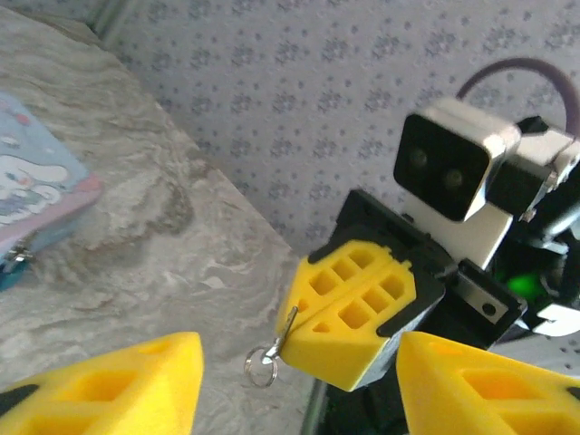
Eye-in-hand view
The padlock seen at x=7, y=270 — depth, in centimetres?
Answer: 28.1 centimetres
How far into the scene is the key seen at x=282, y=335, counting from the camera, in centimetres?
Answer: 13.4 centimetres
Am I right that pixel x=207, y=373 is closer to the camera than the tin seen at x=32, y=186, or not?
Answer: no
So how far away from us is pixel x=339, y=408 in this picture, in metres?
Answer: 0.465 metres
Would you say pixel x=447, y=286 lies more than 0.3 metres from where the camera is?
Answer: no
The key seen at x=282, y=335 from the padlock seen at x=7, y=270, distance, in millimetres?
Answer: 269 millimetres
